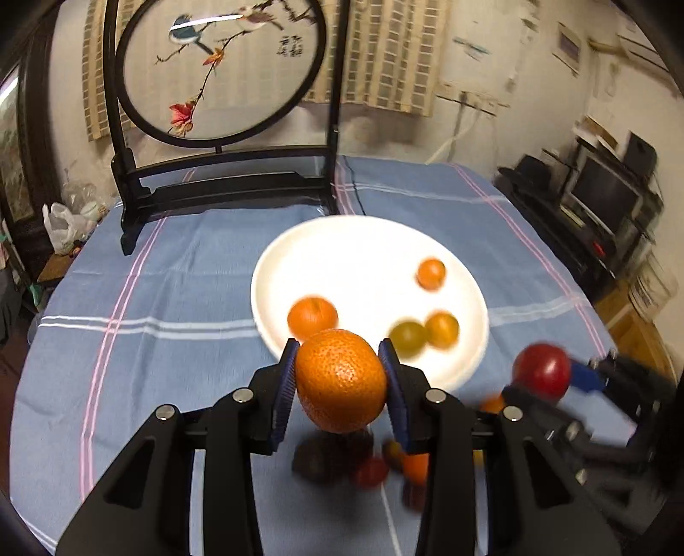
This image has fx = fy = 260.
Input: Please tell me the depth of point (368, 356) as seen from the camera.
A. 9.8 centimeters
B. 19.5 centimeters
C. 76.5 centimeters
D. 38.6 centimeters
Output: A. 9.8 centimeters
Input: Quick check: how far is the white plate located at (364, 247) from point (394, 337)?
A. 30.0 centimeters
B. 15.3 centimeters
Output: B. 15.3 centimeters
Input: In this image, is the white plate located at (364, 247) over 70 centimeters away from the camera?
A. No
B. Yes
Output: A. No
Input: How far off is point (526, 229) from point (368, 356)?
A. 53.0 centimeters
B. 92.8 centimeters
Output: A. 53.0 centimeters
Input: How far back from the lens is point (394, 337)?
A. 22.4 centimeters
B. 15.8 centimeters
Output: A. 22.4 centimeters
